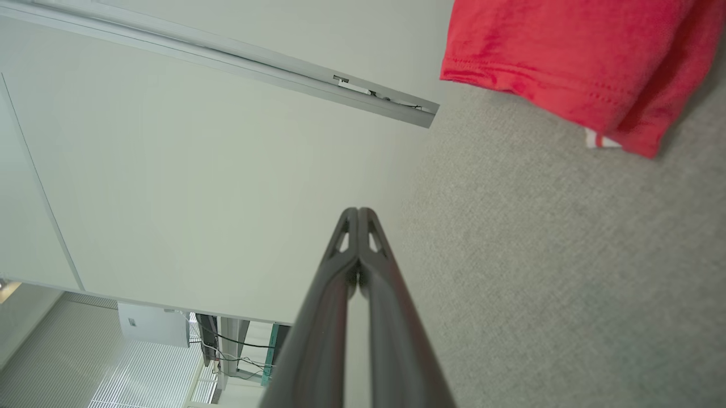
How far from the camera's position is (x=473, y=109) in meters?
0.27

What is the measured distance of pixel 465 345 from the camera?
0.665 feet

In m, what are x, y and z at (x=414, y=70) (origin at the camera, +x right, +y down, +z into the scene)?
(0.115, -0.297, 0.622)

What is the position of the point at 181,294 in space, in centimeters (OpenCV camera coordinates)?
(-70.8, 35.7, 106.3)

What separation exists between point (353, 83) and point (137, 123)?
548 millimetres

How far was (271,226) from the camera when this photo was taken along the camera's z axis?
34.48 inches

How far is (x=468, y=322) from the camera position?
20.6 centimetres

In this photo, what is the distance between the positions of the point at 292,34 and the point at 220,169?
0.40 metres

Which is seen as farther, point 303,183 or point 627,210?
point 303,183

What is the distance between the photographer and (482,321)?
192 millimetres

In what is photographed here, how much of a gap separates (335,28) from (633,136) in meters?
0.59

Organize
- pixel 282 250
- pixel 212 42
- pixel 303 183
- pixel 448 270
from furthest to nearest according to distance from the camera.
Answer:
1. pixel 282 250
2. pixel 303 183
3. pixel 212 42
4. pixel 448 270

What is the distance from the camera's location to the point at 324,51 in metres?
0.60

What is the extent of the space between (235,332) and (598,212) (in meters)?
1.49

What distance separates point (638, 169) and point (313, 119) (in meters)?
0.65

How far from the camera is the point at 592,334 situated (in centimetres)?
12.5

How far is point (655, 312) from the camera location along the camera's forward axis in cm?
10.4

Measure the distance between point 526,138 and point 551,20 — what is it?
0.08 meters

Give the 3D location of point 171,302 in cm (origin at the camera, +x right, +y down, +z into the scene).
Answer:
(-76.3, 39.5, 107.9)

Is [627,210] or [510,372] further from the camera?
[510,372]

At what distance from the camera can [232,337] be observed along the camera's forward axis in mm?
1292

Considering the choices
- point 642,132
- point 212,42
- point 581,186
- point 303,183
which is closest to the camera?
point 642,132

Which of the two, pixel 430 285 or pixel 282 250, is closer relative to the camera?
pixel 430 285
